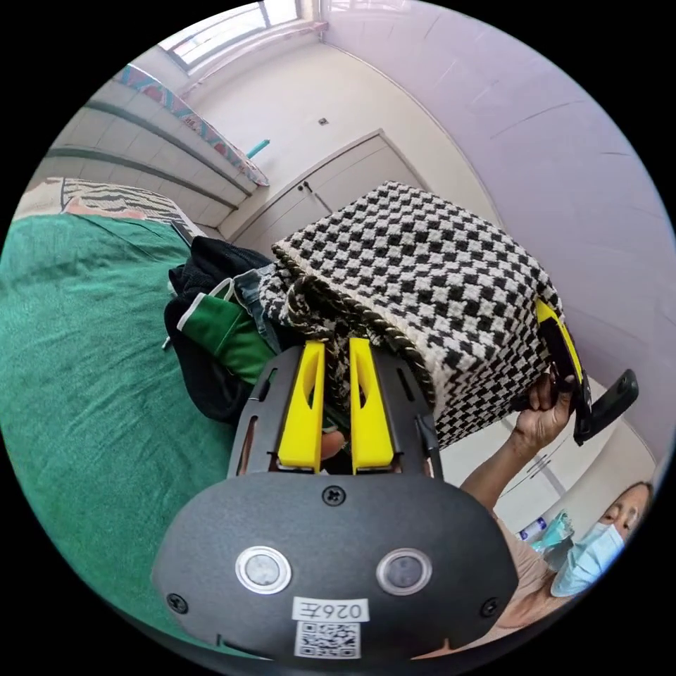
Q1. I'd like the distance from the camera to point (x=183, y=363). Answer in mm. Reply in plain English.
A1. From the viewpoint of this photo, point (x=183, y=363) is 246 mm away.

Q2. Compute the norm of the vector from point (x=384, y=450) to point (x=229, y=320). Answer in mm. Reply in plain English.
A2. The actual distance between point (x=384, y=450) and point (x=229, y=320) is close to 269 mm.

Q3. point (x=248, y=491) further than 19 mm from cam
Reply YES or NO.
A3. YES

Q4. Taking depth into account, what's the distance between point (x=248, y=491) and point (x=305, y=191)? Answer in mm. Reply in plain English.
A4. Going straight from point (x=248, y=491) to point (x=305, y=191) covers 2361 mm.

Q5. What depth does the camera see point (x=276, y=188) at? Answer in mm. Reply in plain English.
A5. The distance between the lens and point (x=276, y=188) is 1662 mm.

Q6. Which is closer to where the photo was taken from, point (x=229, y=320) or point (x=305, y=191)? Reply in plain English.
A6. Of the two, point (x=229, y=320) and point (x=305, y=191), the one nearest the camera is point (x=229, y=320).

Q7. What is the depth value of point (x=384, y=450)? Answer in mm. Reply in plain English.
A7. Judging by eye, point (x=384, y=450) is 66 mm from the camera.

